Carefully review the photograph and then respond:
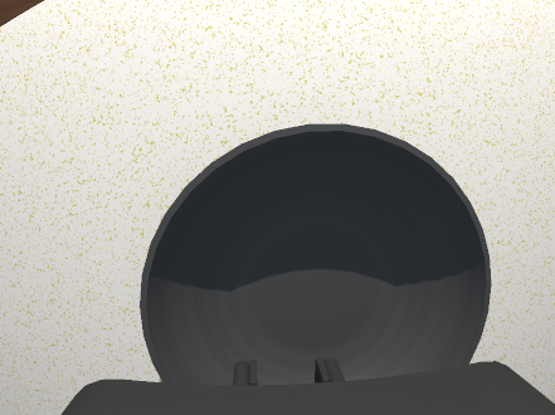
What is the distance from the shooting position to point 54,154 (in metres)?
0.183

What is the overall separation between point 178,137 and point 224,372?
122 millimetres

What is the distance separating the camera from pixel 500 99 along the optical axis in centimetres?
19.4

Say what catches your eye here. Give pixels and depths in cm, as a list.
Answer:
- bowl [316,263]: 19.2 cm

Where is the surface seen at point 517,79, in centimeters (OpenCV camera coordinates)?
(14.8, -7.7, 19.4)

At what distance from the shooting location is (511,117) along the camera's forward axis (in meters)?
0.195

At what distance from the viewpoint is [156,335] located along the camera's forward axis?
15.8cm

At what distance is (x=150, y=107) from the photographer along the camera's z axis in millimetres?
184

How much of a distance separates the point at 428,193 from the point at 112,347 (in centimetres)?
18.7

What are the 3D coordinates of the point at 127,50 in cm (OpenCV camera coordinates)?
(-7.9, -8.3, 18.1)

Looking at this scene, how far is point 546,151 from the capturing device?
0.652 feet

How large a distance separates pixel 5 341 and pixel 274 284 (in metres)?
0.178

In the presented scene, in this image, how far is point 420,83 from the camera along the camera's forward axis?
7.51 inches

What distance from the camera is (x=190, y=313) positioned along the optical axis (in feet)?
0.581

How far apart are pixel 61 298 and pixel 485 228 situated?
247mm
